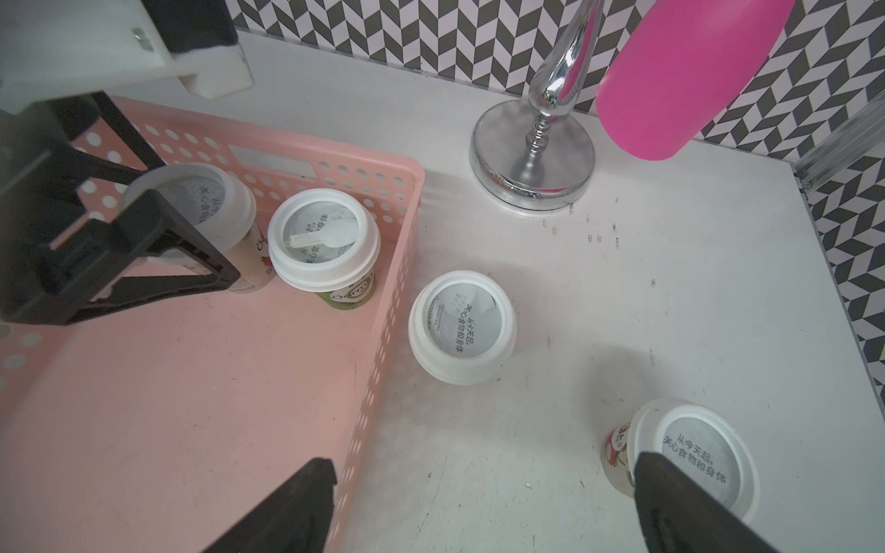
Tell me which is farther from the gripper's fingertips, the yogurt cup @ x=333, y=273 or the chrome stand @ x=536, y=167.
The chrome stand
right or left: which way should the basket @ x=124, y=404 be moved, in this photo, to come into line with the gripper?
Right
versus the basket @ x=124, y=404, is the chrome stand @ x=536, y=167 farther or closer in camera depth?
Farther
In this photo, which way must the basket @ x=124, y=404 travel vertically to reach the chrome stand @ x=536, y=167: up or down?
Up
